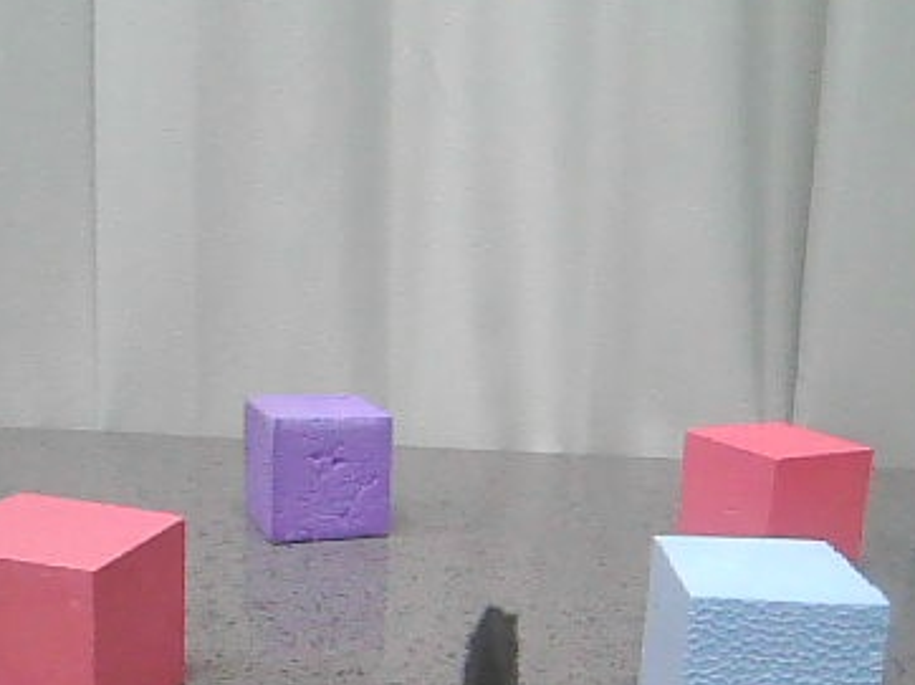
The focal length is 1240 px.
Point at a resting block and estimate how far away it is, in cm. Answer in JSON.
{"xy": [764, 628], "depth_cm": 36.3}
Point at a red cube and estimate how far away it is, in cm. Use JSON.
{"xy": [759, 481], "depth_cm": 54.3}
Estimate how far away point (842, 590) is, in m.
0.370
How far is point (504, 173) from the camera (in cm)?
75.4
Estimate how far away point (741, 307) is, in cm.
77.6
